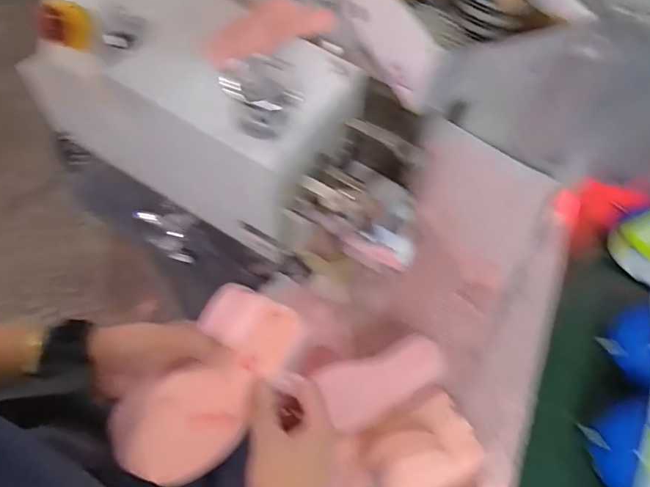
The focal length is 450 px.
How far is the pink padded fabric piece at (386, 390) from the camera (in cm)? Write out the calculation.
Endpoints: (325, 407), (442, 354)
Physical size ≈ 14.5 cm
Size in the image = √((442 - 325)² + (407 - 354)²) = 128 px
Distance = focal length · physical size / size in the image = 450 · 14.5 / 128 = 51.0 cm
